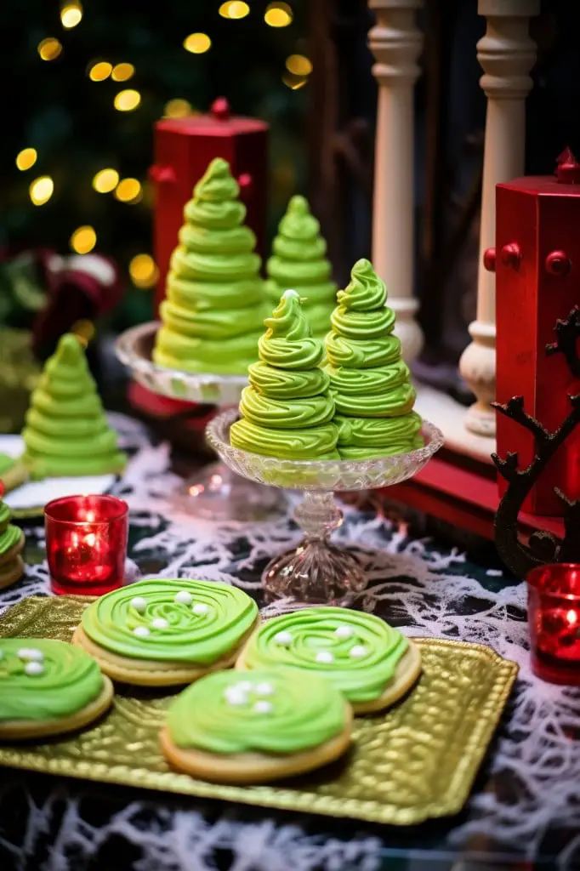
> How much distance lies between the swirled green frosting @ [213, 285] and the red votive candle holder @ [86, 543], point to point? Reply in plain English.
Straight-line distance, the swirled green frosting @ [213, 285] to the red votive candle holder @ [86, 543]: 0.24 m.
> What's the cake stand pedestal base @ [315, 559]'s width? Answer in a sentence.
Measured across, the cake stand pedestal base @ [315, 559] comes to 0.07 m.
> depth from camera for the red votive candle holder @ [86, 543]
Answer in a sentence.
The distance from the camera to the red votive candle holder @ [86, 543] is 1.28 m.
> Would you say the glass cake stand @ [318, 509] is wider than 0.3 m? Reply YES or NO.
NO
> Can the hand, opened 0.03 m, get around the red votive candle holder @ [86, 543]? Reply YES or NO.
NO
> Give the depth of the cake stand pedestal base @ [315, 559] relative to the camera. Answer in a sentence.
The depth of the cake stand pedestal base @ [315, 559] is 1.32 m.
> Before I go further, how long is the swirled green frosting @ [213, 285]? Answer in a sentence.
The estimated length of the swirled green frosting @ [213, 285] is 0.15 m.
